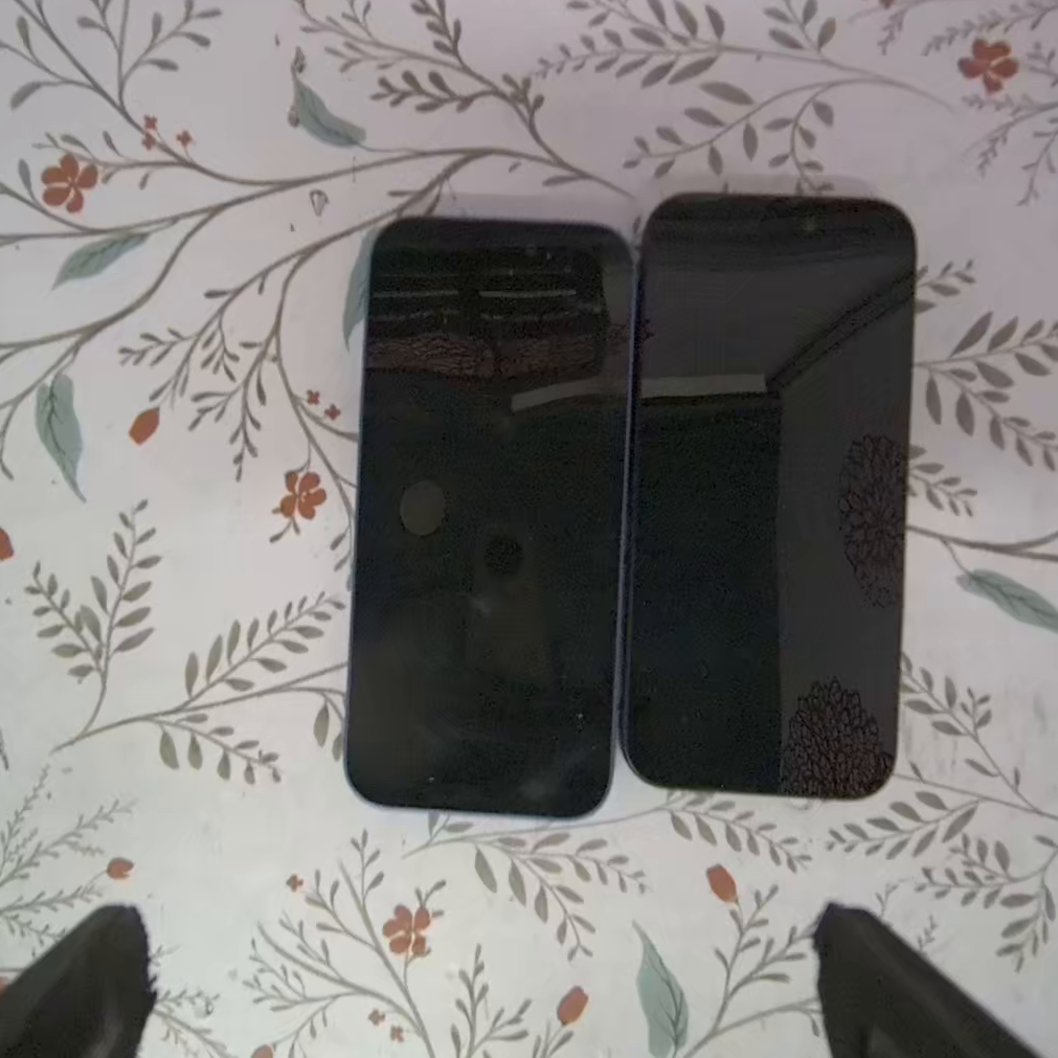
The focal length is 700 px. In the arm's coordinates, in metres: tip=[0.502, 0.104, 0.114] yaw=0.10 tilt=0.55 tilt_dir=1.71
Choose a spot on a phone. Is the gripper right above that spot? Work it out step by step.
Phone: pixel (481, 677)
Where the gripper would land: (494, 791)
Error right in the image ~ -0.003 m
Error up in the image ~ 0.028 m
Image right, in the arm's axes = (cos(yaw), sin(yaw)) = (cos(0.10), sin(0.10)) = (0.995, 0.100)
Image up, in the arm's axes = (-sin(yaw), cos(yaw)) = (-0.100, 0.995)
Move = error right * image right + error up * image up = -0.003 * (0.995, 0.100) + 0.028 * (-0.100, 0.995) = (-0.006, 0.028) m
Target = tip + move = (0.502, 0.104) + (-0.006, 0.028) = (0.496, 0.132) m
Length of the move = sqrt((-0.006)**2 + 0.028**2) = 0.029 m
Lined up (within 0.02 m)? 0.029 >= 0.02, so no
